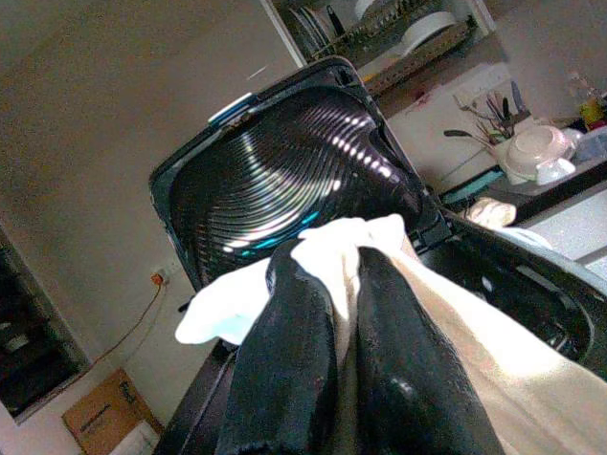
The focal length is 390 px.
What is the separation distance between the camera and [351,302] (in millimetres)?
78

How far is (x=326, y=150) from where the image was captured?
752 mm

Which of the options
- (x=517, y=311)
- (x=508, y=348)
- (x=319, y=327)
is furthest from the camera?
(x=517, y=311)

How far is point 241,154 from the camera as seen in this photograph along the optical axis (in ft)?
2.568

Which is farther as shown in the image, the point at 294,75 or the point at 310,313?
the point at 294,75

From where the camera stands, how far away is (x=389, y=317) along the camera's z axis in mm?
67

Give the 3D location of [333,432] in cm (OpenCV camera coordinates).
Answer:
(0.5, 3.3, 6.2)

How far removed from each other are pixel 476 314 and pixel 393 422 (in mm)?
48

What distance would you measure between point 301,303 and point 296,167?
2.317ft

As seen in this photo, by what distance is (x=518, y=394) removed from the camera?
82 mm

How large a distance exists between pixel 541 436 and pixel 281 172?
713 millimetres

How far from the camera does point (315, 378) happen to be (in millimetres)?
59

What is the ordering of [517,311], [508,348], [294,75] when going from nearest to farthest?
[508,348]
[517,311]
[294,75]

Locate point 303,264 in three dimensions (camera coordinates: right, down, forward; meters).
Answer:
(0.000, 0.008, 0.079)

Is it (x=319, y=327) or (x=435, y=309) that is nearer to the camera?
(x=319, y=327)

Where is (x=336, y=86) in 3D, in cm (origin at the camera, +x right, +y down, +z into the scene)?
(6.5, -28.0, 75.7)

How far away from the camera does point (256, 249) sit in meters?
0.784

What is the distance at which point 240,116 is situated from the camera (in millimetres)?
777

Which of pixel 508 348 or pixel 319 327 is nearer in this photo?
pixel 319 327

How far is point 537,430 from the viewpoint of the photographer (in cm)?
7.7

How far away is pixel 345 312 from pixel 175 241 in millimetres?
791

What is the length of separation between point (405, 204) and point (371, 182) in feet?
0.250

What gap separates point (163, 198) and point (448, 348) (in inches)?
31.96
